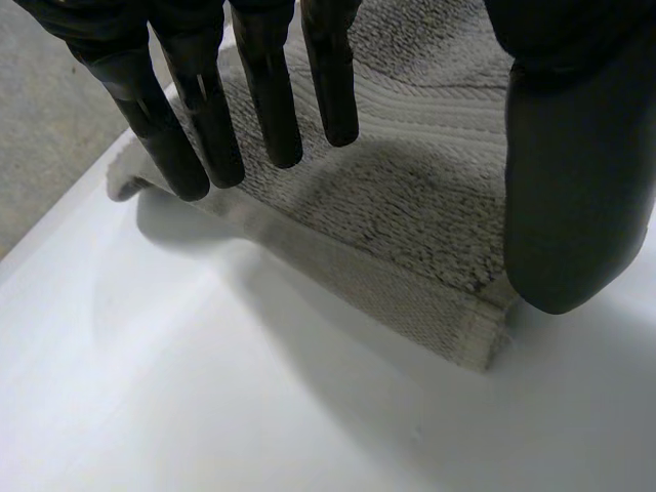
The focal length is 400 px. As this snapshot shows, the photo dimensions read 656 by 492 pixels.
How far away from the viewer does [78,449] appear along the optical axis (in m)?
0.236

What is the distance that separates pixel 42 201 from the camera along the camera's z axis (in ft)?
1.967

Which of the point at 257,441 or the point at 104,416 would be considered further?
the point at 104,416

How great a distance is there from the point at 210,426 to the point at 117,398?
0.251 feet

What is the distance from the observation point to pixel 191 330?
9.98 inches

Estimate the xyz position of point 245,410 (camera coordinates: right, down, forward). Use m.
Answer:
(-0.043, 0.084, 0.208)

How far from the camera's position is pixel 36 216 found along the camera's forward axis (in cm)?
60.0

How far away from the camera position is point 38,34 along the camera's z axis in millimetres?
538

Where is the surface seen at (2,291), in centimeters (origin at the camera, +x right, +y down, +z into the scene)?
(-34.1, 4.4, 41.6)

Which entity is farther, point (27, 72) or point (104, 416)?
point (27, 72)

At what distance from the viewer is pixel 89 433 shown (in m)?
0.239

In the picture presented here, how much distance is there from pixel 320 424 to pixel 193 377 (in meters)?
0.087

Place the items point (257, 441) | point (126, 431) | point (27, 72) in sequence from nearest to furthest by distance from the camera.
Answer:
point (257, 441), point (126, 431), point (27, 72)

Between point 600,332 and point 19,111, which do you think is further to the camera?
point 19,111

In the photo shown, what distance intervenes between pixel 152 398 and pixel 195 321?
5.0cm

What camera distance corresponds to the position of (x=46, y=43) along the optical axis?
54.5 centimetres

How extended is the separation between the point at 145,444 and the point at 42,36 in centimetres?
58.5

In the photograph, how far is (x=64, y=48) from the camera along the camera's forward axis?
557mm

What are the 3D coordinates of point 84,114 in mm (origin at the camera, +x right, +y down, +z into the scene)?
(-364, -201, 594)

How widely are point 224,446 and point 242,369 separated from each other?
39 millimetres

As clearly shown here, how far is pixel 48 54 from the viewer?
550 mm

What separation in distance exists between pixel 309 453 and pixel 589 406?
0.119 meters

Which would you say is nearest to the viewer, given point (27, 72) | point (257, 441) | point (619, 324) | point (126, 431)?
point (619, 324)
